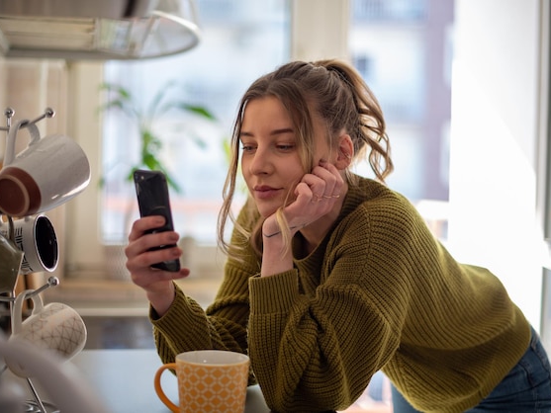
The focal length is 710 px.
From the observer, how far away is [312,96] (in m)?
1.18

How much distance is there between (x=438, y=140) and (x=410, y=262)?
6.52ft

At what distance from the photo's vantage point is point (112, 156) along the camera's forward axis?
259 centimetres

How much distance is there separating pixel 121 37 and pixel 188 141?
1.15 meters

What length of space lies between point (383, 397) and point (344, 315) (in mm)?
2503

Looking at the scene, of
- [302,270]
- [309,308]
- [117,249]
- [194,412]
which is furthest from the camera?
[117,249]

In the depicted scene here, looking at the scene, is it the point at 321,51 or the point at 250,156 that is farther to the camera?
the point at 321,51

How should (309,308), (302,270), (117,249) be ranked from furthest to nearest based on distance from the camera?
(117,249), (302,270), (309,308)

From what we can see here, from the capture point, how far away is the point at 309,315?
3.42 ft

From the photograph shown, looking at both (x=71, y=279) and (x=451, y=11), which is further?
(x=451, y=11)

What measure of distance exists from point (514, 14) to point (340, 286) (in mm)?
1864

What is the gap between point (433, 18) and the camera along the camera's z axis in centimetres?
293

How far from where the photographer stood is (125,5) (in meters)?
0.81

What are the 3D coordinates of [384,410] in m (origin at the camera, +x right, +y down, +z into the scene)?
(0.46, 0.86, 2.99)

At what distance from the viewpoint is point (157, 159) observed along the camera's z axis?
254 centimetres

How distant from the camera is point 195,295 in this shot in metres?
2.28

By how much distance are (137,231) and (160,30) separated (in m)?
0.67

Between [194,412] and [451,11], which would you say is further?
[451,11]

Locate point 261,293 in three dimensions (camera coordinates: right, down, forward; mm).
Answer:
(-20, 129, 1045)

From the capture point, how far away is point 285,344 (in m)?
1.02

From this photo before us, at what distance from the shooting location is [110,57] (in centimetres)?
164

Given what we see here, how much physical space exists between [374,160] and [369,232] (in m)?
0.33

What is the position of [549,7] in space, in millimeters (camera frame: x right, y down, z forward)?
(939, -683, 2455)
